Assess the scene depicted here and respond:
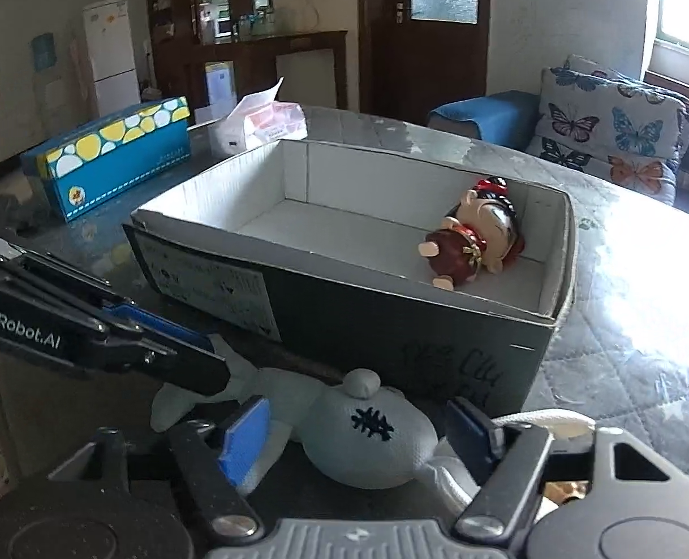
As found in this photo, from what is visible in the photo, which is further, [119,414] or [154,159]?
[154,159]

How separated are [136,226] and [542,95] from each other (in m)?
1.62

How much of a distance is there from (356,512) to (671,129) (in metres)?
1.60

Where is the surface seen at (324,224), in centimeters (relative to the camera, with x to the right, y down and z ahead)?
(-1.9, -5.1, 38.7)

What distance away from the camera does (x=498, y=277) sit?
31.5 centimetres

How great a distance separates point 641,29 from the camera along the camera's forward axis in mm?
1209

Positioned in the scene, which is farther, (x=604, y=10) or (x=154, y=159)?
(x=604, y=10)

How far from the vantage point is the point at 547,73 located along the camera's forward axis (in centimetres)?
136.8

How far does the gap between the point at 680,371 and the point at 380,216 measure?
0.946ft

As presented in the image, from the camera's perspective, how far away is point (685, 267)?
32.4 cm

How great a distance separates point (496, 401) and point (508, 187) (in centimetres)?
18.9

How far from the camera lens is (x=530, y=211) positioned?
31.4cm

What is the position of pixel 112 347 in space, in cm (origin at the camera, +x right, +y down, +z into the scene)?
(-8.5, 2.4, 13.6)

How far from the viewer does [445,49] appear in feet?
6.70

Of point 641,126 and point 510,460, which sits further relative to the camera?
point 641,126

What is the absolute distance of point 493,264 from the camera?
300 millimetres

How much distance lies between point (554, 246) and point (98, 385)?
336 millimetres

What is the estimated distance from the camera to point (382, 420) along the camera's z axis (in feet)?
0.51

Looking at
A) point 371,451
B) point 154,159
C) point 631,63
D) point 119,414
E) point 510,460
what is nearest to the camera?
point 510,460

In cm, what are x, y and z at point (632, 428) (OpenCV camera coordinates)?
(16.8, 8.5, 19.2)

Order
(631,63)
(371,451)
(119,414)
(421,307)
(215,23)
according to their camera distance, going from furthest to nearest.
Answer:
(215,23) > (631,63) > (119,414) > (421,307) > (371,451)

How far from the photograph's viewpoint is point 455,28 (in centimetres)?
194.8

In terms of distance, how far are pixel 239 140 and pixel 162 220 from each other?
1.006 feet
